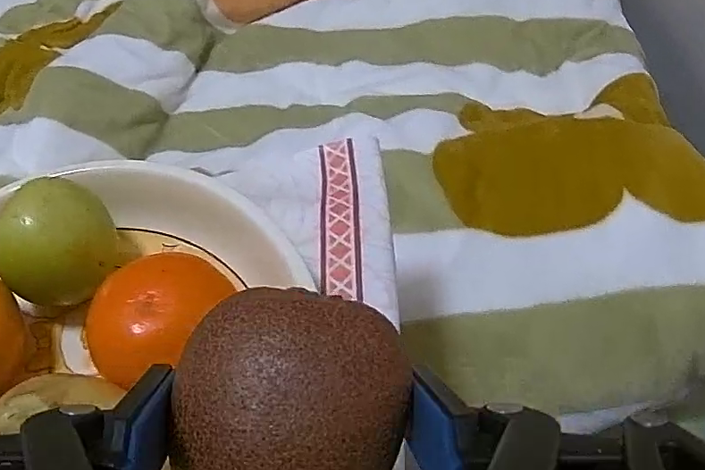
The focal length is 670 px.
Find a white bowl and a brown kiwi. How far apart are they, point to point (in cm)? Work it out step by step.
White bowl: pixel (149, 197), depth ≈ 29.6 cm
Brown kiwi: pixel (293, 386), depth ≈ 11.8 cm
Offset in the image plane ≈ 7.4 cm
Depth offset = 29.6 − 11.8 = 17.8 cm
Total distance = √(offset in the image plane² + depth offset²) = √(7.4² + 17.8²) = 19.3 cm
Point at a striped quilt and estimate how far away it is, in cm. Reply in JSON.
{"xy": [223, 14], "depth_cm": 73.3}
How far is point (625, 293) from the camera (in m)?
0.375
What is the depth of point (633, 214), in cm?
38.9
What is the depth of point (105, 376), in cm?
23.7
